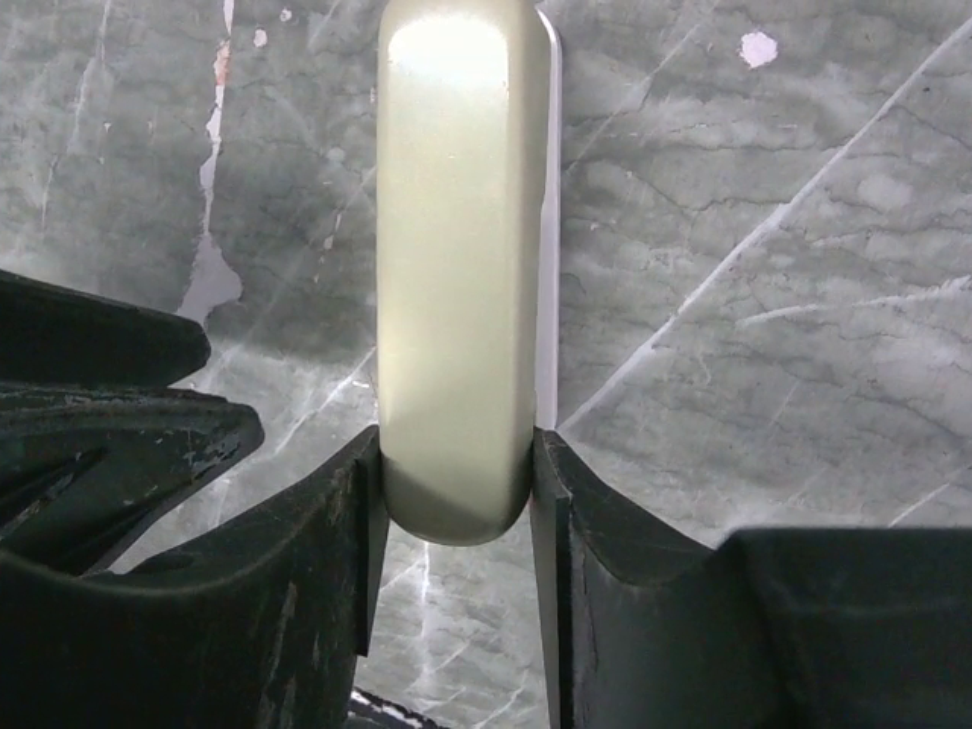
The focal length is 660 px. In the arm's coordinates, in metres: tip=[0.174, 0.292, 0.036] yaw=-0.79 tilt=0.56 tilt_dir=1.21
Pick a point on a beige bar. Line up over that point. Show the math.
Beige bar: at (463, 61)
Going straight down, the gripper lands at: (461, 444)
Offset right in the picture ≈ 0.005 m
Offset up in the picture ≈ 0.079 m
Picture right, in the arm's axes = (cos(yaw), sin(yaw)) = (cos(-0.79), sin(-0.79)) = (0.704, -0.710)
Picture up, in the arm's axes = (-sin(yaw), cos(yaw)) = (0.710, 0.704)
Move = offset right * picture right + offset up * picture up = 0.005 * (0.704, -0.710) + 0.079 * (0.710, 0.704) = (0.060, 0.052) m
New position = tip + move = (0.174, 0.292) + (0.060, 0.052) = (0.234, 0.344) m
Distance to move = sqrt(0.060^2 + 0.052^2) = 0.079 m
Lined up before the move (within 0.02 m)? 0.079 >= 0.02, so no
